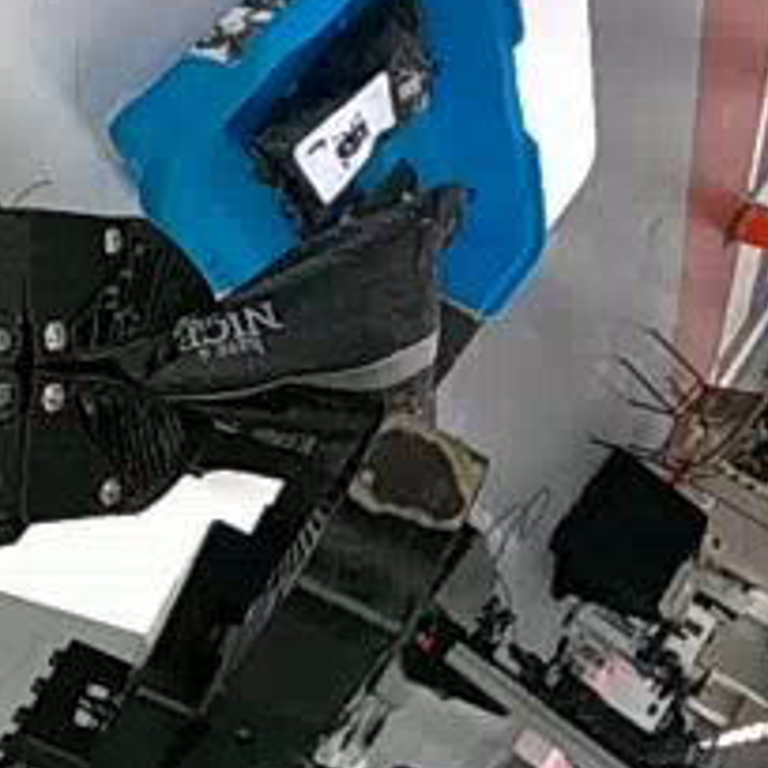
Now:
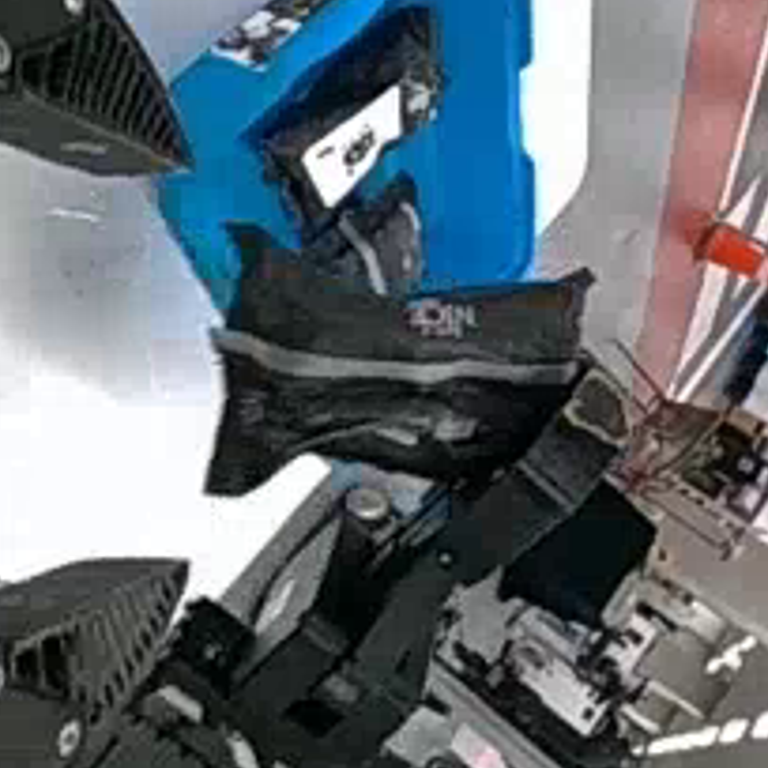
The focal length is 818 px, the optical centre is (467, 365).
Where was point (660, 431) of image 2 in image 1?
[705, 417]
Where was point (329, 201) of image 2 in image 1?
[327, 197]
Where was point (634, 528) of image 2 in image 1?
[684, 518]
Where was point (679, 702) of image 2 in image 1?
[745, 692]
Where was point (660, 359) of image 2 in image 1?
[699, 344]
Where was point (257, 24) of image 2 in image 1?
[234, 20]
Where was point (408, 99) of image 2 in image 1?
[398, 85]
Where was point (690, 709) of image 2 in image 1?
[757, 699]
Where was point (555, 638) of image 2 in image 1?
[612, 633]
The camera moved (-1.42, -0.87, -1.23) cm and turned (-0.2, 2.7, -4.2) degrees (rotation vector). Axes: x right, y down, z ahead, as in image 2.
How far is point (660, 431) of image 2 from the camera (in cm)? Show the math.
In image 1: (705, 417)
Lens distortion: small
With the camera's turn undone = (705, 417) rotated by (0.2, -2.7, 4.2) degrees = (659, 429)
Disparity in y = 429 - 431 = -2 px, too small to triangulate
Estimated depth: about 458.4 cm
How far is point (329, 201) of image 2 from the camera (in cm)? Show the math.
In image 1: (327, 197)
Lens distortion: small
With the camera's turn undone = (327, 197) rotated by (0.2, -2.7, 4.2) degrees = (300, 181)
Disparity in x = 300 - 329 = -29 px
Pixels from centre = 300 - 467 = -167 px
Depth = (focal length * move right - pixels from centre * move ahead) / disparity = (818 * (-1.42) - (-167) * (-1.23)) / (-29) = (-1161.56 - 205.41) / (-29) = -1366.97 / (-29) = 47.1 cm
